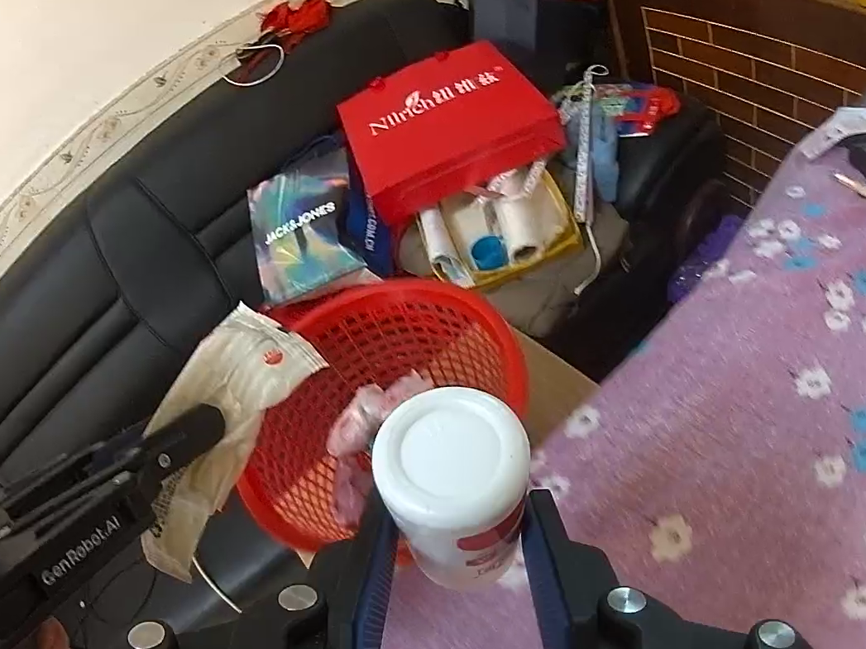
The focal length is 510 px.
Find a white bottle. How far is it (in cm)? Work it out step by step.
Location: (452, 469)
Opposite edges: (393, 520), (530, 448)
Size in the image = sqrt((530 - 393)^2 + (520 - 448)^2) = 155 px
Physical size: about 3.0 cm
Depth = focal length * physical size / size in the image = 510 * 3.0 / 155 = 9.9 cm
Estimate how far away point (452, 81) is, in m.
0.85
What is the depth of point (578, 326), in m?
0.82
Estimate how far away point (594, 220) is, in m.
0.80
